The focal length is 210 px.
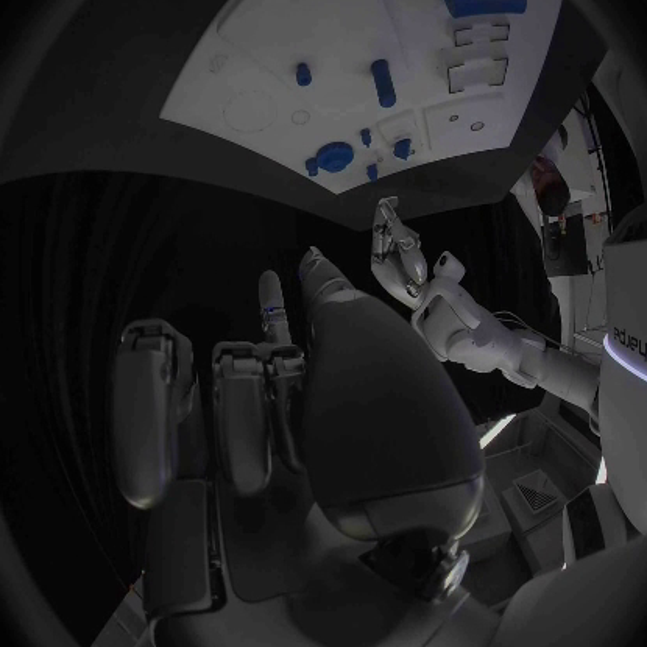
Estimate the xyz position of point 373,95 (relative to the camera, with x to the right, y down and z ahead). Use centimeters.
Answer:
(5.9, -21.3, 18.5)

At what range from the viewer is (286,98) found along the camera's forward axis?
181mm

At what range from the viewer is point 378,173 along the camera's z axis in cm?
38.8

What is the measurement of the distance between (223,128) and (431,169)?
40.5cm

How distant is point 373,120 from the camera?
0.233m

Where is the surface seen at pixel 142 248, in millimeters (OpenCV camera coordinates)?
(-636, -211, 552)

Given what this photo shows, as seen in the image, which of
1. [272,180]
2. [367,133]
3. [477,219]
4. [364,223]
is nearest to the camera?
[367,133]

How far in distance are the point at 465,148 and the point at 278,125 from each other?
1.076ft

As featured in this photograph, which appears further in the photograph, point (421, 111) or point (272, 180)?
point (272, 180)

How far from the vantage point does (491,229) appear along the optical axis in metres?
0.983

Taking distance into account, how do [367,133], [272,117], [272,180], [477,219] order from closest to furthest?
1. [272,117]
2. [367,133]
3. [272,180]
4. [477,219]

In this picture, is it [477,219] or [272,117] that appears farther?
[477,219]

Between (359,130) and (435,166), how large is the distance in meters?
0.218

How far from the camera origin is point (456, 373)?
1050 mm

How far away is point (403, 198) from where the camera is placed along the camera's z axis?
21.71 inches

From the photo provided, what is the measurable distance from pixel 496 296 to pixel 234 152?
1.441 m

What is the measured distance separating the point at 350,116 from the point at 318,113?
4.3cm

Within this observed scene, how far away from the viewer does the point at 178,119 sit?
157mm

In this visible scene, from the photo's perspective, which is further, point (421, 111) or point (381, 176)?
point (381, 176)

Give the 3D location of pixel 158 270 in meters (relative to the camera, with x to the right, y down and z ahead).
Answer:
(-0.560, -0.144, 0.568)

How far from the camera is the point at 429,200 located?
568 mm

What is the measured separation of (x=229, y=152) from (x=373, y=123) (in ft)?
0.691

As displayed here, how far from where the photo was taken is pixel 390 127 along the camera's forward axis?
237 millimetres
